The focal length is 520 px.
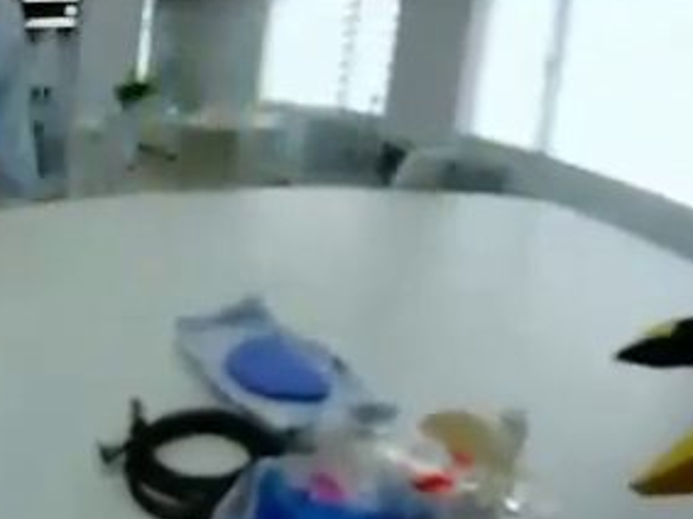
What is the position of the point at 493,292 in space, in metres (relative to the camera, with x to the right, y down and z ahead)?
(0.231, 0.046, 0.796)

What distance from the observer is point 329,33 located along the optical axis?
12.866ft

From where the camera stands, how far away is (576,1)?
2363 millimetres

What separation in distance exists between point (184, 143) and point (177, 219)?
2789mm

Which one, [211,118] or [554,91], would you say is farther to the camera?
[211,118]

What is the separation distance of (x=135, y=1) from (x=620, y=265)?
5.648 m

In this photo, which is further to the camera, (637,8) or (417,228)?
(637,8)

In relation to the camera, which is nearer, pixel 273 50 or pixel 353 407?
pixel 353 407

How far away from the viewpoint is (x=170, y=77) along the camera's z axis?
5.879m

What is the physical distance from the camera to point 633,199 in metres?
2.269

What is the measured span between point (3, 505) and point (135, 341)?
24.3cm

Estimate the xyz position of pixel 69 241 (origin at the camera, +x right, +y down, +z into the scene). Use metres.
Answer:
(-0.441, -0.045, 0.756)

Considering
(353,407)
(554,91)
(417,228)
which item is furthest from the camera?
(554,91)

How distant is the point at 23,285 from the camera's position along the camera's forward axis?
0.570 metres

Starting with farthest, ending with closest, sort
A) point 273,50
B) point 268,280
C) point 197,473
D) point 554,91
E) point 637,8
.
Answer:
point 273,50
point 554,91
point 637,8
point 268,280
point 197,473

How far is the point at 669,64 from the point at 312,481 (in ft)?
8.535

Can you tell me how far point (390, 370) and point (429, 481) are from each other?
0.223 m

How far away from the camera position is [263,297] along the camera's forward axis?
63.5 centimetres

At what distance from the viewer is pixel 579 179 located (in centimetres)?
250.1

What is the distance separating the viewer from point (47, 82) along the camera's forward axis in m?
4.928

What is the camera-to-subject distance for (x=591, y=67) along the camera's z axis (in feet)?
7.798

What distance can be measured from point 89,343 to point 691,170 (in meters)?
2.488

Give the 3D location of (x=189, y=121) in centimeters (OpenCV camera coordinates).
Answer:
(-103.4, -97.5, 336.0)
